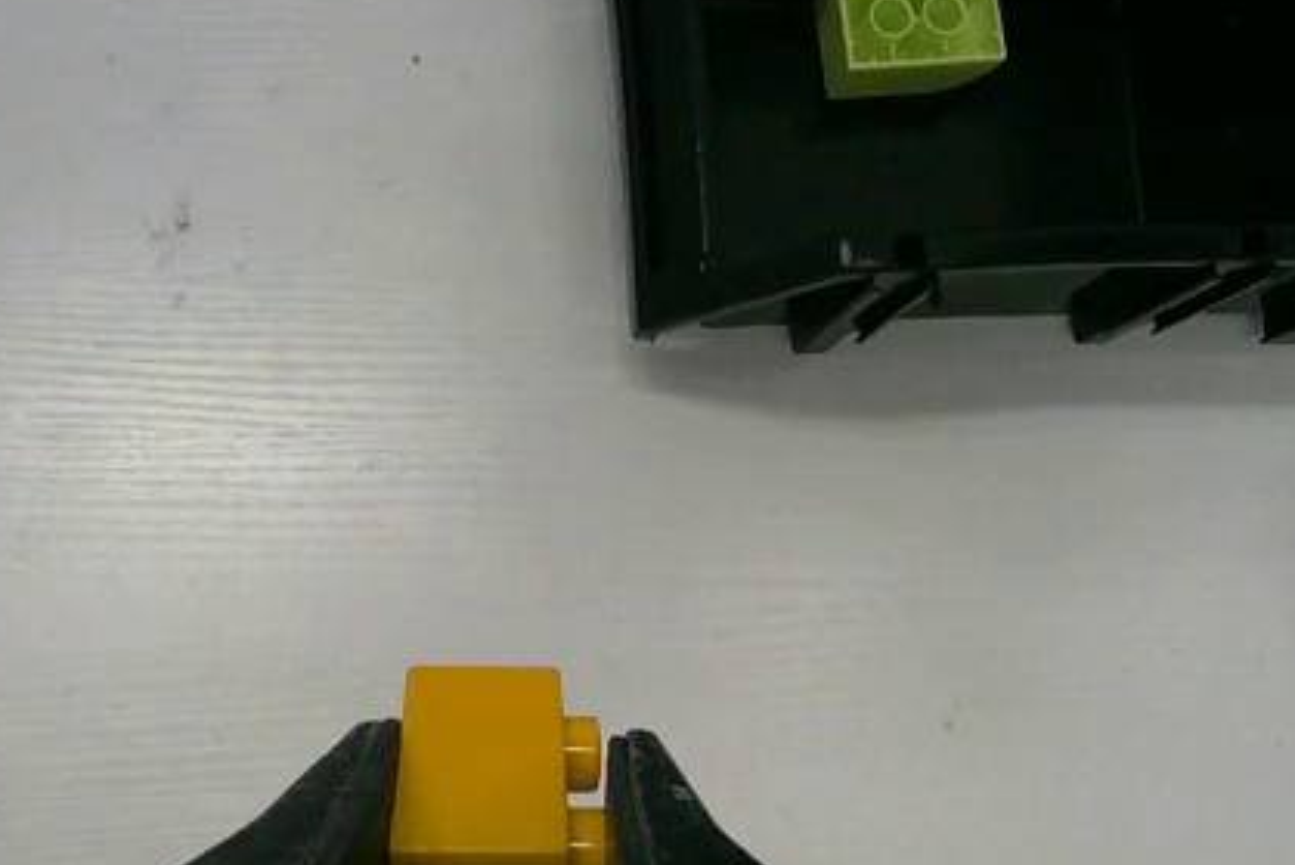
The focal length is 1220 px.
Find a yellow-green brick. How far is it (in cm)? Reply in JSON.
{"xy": [906, 23], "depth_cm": 34.5}
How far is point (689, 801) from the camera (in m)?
0.118
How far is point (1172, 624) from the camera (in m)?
0.364
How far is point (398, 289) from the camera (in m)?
0.346
